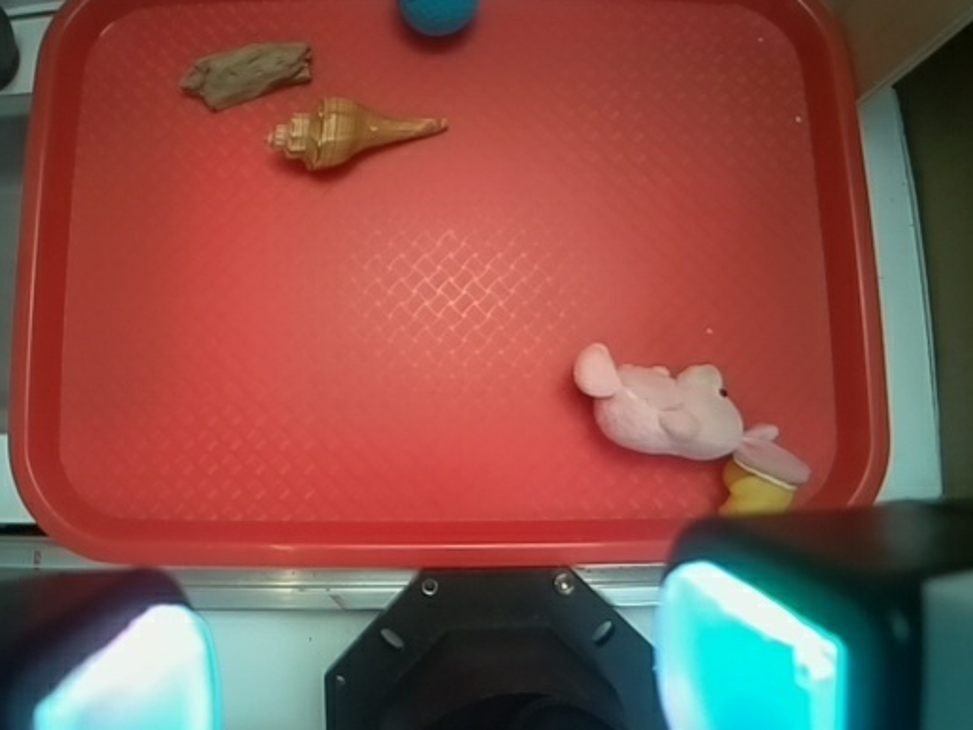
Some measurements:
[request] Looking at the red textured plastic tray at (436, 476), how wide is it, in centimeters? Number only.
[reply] 27.2
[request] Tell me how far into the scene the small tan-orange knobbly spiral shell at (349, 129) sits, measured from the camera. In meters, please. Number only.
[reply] 0.310
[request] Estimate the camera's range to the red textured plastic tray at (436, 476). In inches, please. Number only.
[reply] 12.2
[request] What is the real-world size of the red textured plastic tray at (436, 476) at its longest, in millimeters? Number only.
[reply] 437
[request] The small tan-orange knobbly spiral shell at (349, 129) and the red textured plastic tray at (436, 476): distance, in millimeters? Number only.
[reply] 179
